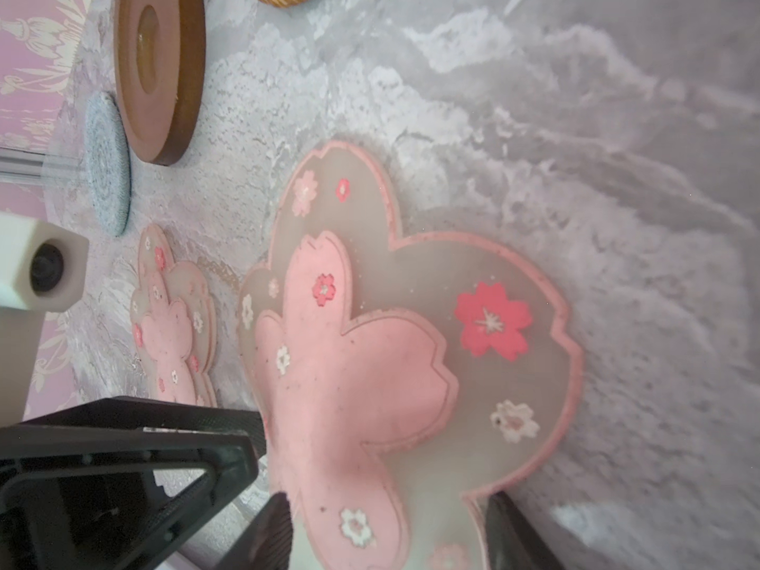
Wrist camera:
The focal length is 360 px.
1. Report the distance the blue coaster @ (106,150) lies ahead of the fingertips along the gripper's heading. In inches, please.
Around 9.6 in forward.
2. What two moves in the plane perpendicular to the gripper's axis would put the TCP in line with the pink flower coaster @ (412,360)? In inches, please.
It's 0.4 in right and 1.2 in up in the gripper's frame.
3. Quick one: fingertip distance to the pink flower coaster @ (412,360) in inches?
Around 1.5 in, I'd say.
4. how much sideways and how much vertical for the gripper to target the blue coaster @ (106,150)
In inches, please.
About 8.5 in left and 2.6 in up.
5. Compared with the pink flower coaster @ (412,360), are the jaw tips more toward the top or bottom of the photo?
The jaw tips are closer to the bottom edge than the pink flower coaster @ (412,360).
